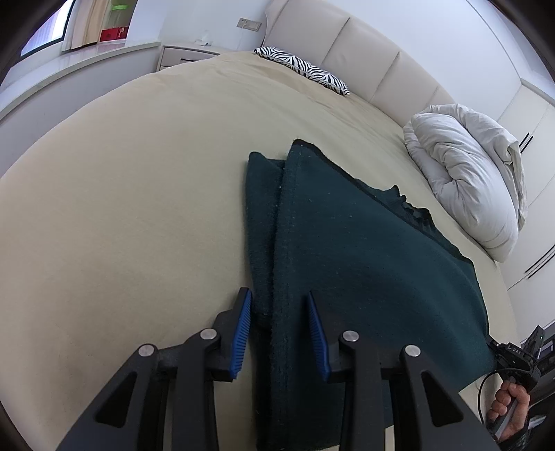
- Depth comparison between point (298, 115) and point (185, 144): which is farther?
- Point (298, 115)
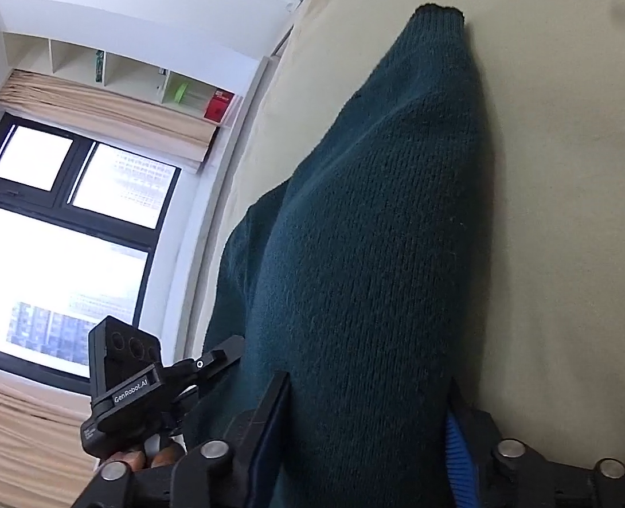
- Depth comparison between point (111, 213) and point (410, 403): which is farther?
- Point (111, 213)
